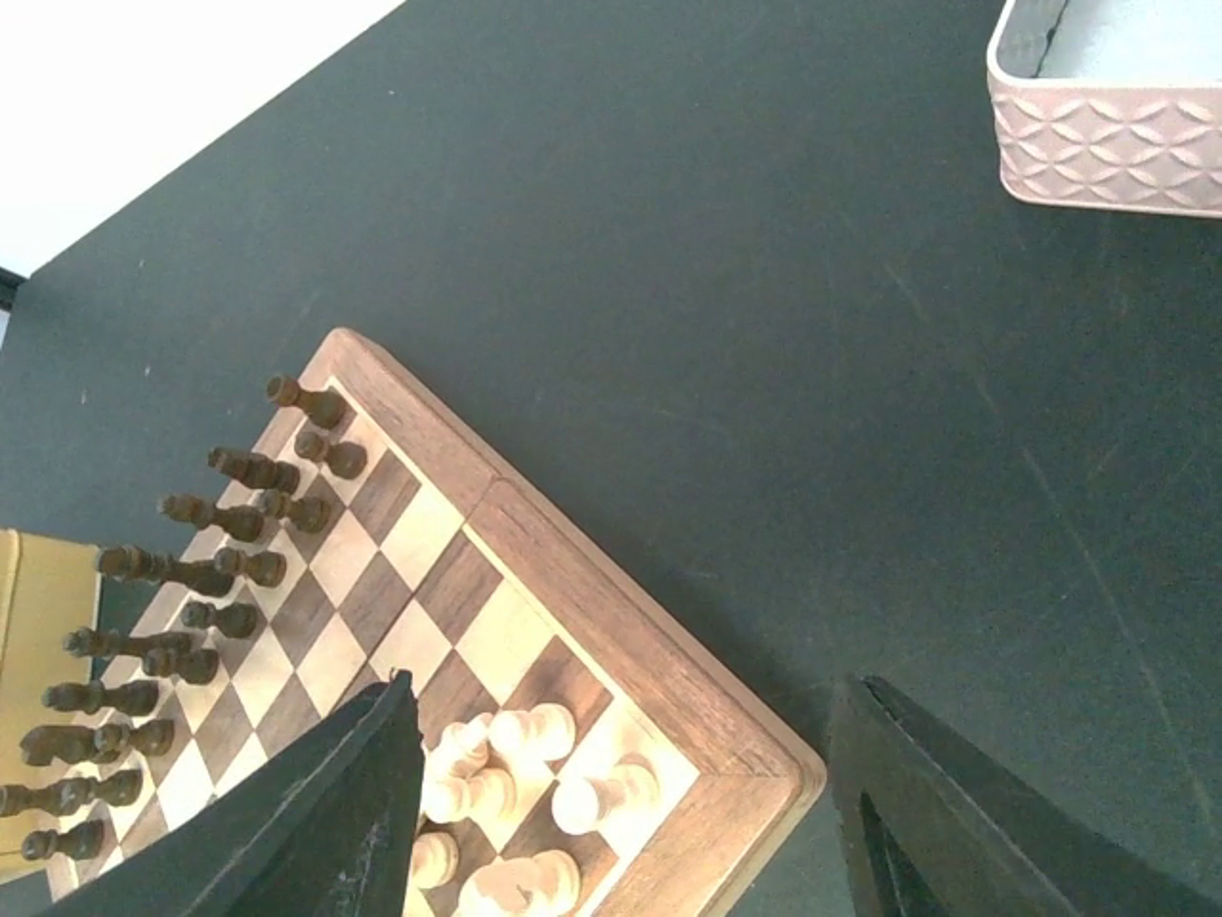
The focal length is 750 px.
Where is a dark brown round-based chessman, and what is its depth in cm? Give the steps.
Pixel: (325, 409)
Endpoints: (265, 388), (345, 415)
Size in the image = √((345 - 265)² + (415 - 388)²) = 84 px
Physical size ≈ 3.4 cm
Distance from the camera = focal length · physical size / size in the image = 750 · 3.4 / 84 = 30.4 cm
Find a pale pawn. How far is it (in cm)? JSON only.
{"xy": [587, 803], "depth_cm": 18.2}
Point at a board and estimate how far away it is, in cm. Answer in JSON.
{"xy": [447, 574], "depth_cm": 26.9}
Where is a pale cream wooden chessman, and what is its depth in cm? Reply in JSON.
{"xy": [531, 887], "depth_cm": 19.4}
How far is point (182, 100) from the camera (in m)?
0.573
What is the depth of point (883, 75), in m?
0.265
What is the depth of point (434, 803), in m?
0.223
